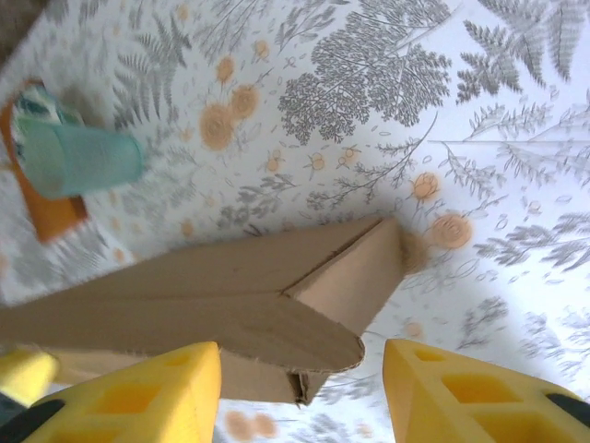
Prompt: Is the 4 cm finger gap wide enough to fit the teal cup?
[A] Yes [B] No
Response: B

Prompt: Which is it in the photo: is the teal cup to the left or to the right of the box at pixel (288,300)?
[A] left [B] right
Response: A

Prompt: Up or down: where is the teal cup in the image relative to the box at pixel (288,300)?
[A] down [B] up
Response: B

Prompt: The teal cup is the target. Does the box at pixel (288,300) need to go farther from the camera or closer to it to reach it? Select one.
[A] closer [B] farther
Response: B

